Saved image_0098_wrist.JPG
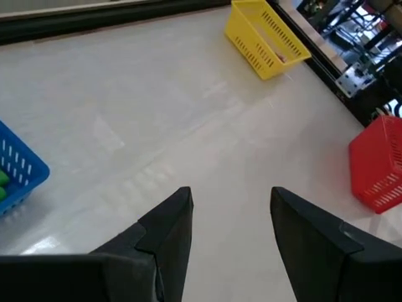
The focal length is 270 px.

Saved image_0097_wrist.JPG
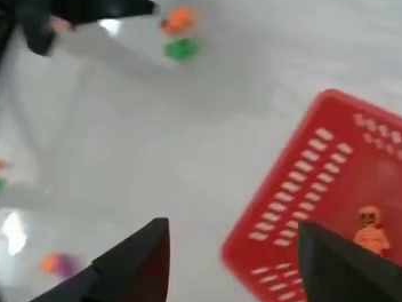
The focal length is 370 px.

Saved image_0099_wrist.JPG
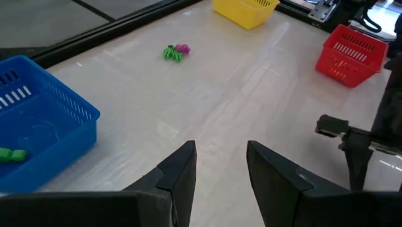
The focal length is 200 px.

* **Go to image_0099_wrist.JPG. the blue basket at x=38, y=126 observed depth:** 0.276 m
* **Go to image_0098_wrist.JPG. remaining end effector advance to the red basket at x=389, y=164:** 0.293 m
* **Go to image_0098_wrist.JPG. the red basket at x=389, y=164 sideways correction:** 0.274 m right
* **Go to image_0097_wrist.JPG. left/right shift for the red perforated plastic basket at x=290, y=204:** 0.040 m right
